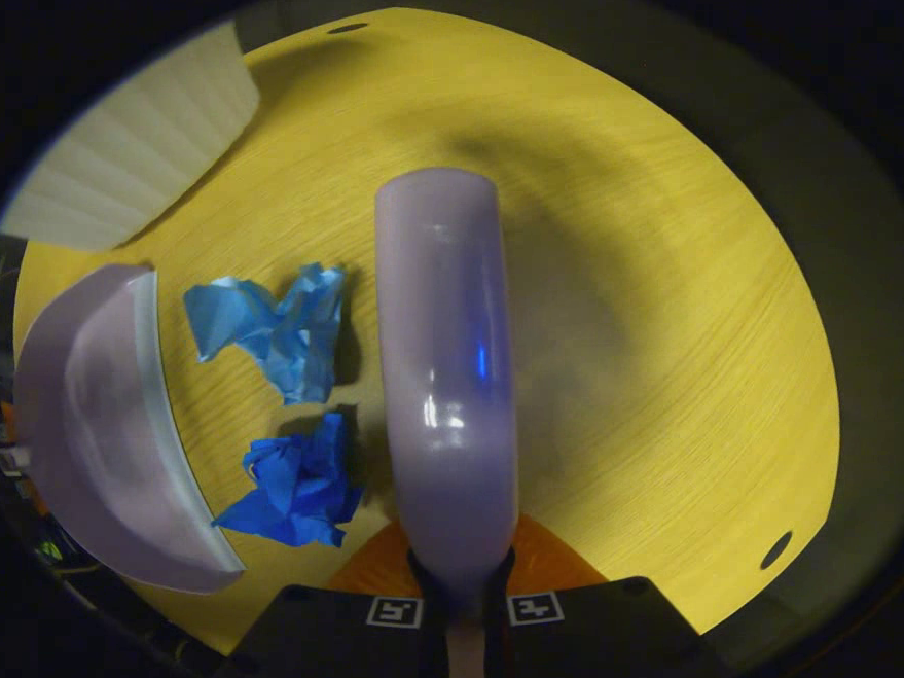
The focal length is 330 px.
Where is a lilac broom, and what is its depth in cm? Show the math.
Location: (444, 384)
Opposite edges: (384, 392), (513, 382)
Size in pixels = sqrt((513 - 384)**2 + (392 - 382)**2) = 129 px
Real size ~ 3.7 cm
Depth = focal length * real size / size in pixels = 330 * 3.7 / 129 = 9.5 cm
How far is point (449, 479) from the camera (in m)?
0.089
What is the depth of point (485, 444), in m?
0.089
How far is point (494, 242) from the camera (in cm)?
9.0
